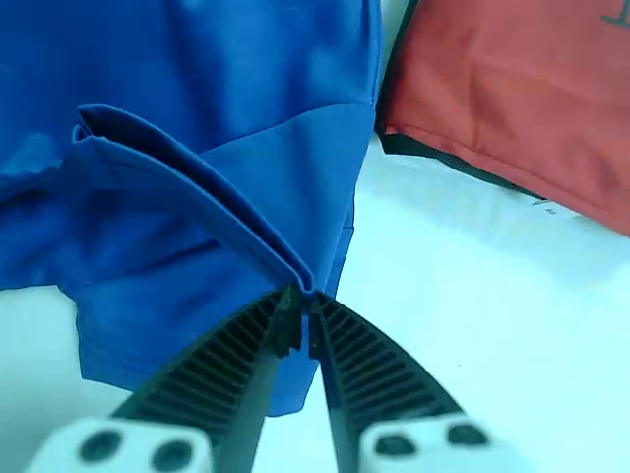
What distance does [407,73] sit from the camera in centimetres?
17.9

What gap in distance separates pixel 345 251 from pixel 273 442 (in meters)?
0.10

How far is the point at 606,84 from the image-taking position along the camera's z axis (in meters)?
0.18

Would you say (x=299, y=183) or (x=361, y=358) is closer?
(x=361, y=358)

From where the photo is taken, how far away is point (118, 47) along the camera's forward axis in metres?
0.19

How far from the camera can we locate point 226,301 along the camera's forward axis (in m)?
0.20

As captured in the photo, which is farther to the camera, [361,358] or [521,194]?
[521,194]

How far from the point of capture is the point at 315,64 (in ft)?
0.65

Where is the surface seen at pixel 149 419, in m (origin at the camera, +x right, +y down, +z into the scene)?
(-0.032, 0.034, 0.082)

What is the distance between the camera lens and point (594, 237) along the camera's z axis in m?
0.23

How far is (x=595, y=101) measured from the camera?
18.3cm

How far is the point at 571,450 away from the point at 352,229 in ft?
0.54

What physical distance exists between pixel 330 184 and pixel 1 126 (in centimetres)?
14.5

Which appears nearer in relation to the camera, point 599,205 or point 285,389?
point 599,205

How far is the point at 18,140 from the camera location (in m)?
0.19

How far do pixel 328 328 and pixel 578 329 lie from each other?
0.576ft

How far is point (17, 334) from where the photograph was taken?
0.21 meters

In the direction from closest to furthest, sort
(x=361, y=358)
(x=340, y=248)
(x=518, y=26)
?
(x=361, y=358) < (x=518, y=26) < (x=340, y=248)

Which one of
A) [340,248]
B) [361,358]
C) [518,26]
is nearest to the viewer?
[361,358]

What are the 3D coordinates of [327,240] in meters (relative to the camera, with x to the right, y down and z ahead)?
(0.001, 0.002, 0.184)

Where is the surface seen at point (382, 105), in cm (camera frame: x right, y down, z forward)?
(2.6, -5.8, 19.6)
